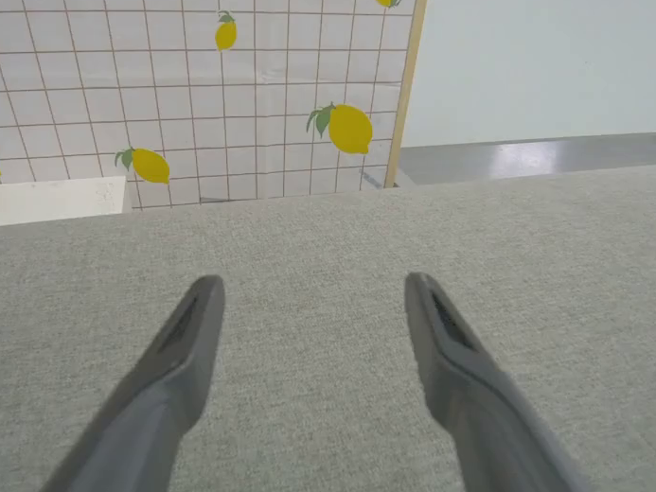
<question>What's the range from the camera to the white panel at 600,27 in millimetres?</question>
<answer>1059 millimetres</answer>
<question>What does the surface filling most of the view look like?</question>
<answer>It is a flat, plain grey surface with a fine speckled texture.</answer>
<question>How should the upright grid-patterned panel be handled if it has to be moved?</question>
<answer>Hold it firmly by its edges and keep it upright so it doesn't tip or bend.</answer>
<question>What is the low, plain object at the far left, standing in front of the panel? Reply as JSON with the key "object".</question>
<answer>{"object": "white box-like block"}</answer>
